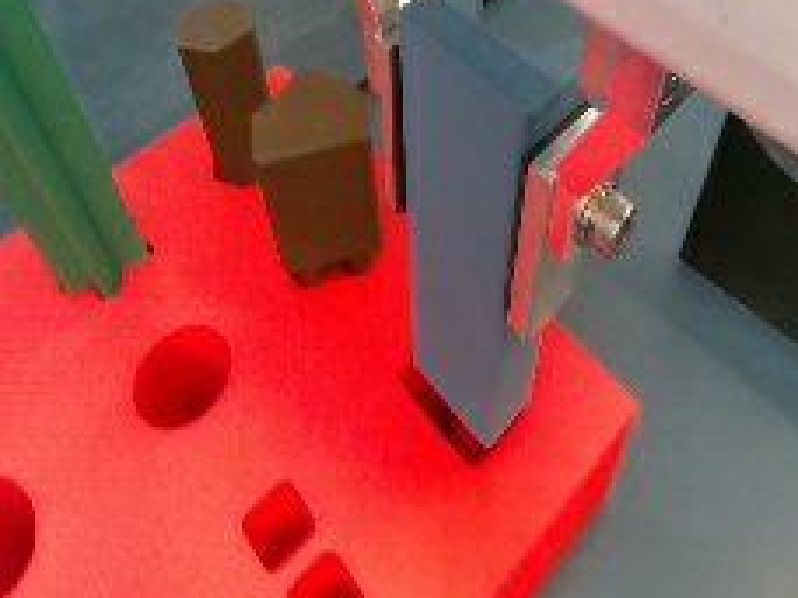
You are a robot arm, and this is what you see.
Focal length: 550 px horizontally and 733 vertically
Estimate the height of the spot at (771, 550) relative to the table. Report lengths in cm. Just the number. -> 0.0
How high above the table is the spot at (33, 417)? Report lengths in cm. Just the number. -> 5.0
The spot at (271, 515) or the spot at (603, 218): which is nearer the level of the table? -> spot at (271, 515)
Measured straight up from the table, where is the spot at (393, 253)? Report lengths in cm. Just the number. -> 5.0
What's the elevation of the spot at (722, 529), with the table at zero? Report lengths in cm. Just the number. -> 0.0
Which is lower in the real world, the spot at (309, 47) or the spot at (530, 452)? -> spot at (309, 47)
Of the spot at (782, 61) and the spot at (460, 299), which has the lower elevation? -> spot at (460, 299)
